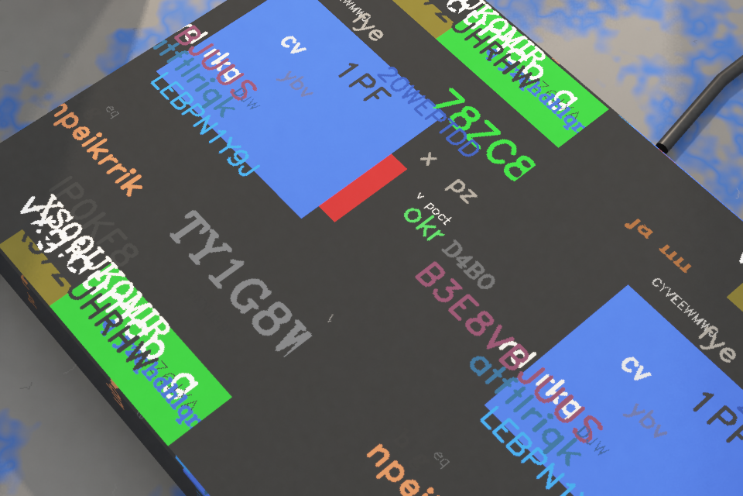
What's the range from the camera to the surface at 645,24 (cm)?
44.7
Range to the surface at 147,483 (cm)?
36.1
What distance separates the surface at 577,386 from the camera (cm)?
34.9
how far away is the surface at 701,230 from the camera in this shot
Measure in cm.
37.4
Report the depth value at the surface at 205,192. Measure in cm.
37.6
If I'm looking through this camera, how far away is the surface at 466,260 (cm)?
36.7
Depth estimate for the surface at 511,251, please. Measure in cm.
36.9
